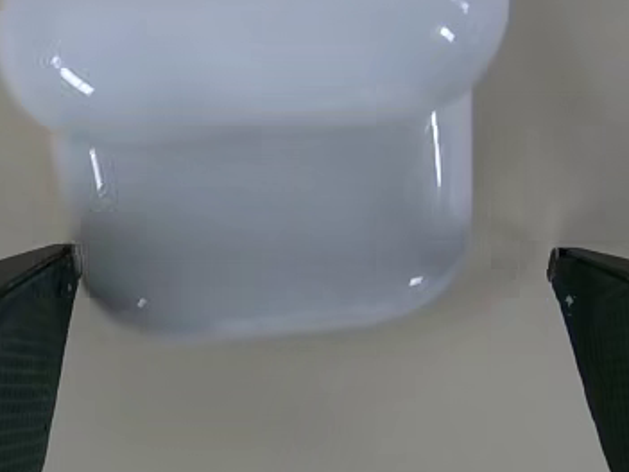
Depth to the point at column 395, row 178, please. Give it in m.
0.091 meters.
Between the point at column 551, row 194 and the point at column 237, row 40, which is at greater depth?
The point at column 551, row 194.
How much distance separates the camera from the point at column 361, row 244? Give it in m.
0.093 meters.
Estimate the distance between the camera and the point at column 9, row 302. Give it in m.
0.070 meters.
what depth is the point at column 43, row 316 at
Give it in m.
0.079 meters.
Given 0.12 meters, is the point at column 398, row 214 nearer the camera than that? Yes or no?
Yes.
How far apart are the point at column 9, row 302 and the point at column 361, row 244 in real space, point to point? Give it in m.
0.044 meters.
